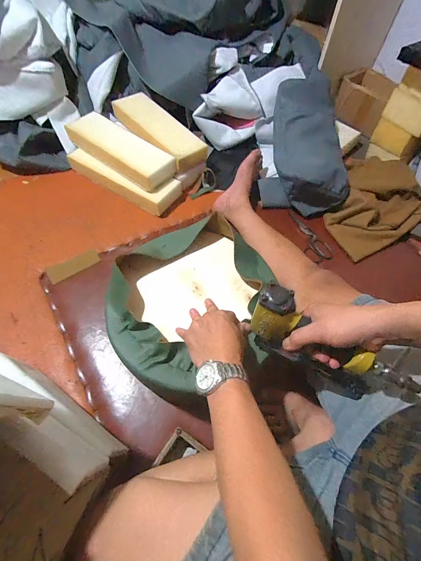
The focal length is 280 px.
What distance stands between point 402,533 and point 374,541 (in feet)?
0.108

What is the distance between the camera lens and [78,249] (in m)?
0.790

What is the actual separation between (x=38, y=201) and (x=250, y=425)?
89.1cm

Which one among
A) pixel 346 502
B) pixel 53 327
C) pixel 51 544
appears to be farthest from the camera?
pixel 53 327

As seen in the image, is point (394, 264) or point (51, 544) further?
point (394, 264)

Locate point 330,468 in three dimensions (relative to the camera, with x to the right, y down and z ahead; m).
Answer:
(0.159, 0.251, 0.368)

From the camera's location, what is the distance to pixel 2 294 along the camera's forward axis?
2.300 feet

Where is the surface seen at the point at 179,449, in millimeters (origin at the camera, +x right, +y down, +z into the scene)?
(-60, 328, 536)

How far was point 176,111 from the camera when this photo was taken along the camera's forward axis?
100.3cm

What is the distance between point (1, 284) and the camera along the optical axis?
71.2 centimetres

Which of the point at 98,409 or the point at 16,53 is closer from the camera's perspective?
the point at 98,409

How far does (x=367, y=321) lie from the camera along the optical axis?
342 millimetres

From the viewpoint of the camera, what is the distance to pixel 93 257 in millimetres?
784

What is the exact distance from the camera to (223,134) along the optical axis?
1008 mm

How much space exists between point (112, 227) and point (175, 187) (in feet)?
0.739

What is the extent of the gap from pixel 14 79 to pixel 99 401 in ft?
2.994

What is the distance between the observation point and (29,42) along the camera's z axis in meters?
0.757

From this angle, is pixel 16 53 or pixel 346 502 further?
pixel 16 53

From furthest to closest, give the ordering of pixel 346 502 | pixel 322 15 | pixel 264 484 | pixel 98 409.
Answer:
pixel 322 15 > pixel 98 409 > pixel 346 502 > pixel 264 484

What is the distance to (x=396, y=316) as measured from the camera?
335mm

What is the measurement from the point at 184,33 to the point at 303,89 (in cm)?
42.2

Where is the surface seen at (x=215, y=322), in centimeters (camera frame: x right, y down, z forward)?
(0.7, 6.5, 42.5)

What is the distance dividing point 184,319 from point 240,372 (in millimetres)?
187
